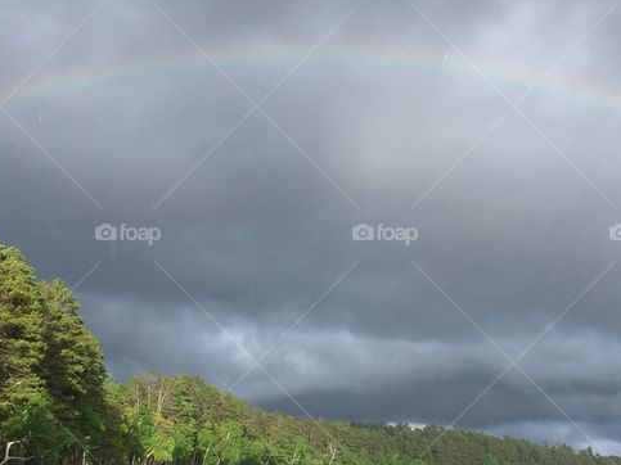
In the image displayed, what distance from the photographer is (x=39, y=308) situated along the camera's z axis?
255ft

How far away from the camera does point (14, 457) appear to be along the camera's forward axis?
72.5 meters

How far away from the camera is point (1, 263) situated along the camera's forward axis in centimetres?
7518

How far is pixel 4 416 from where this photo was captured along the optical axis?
68.0 meters

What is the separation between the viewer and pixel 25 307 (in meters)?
74.7

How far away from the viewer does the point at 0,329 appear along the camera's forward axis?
72.3 metres

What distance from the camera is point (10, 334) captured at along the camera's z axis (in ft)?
244

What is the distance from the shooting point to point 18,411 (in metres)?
69.3
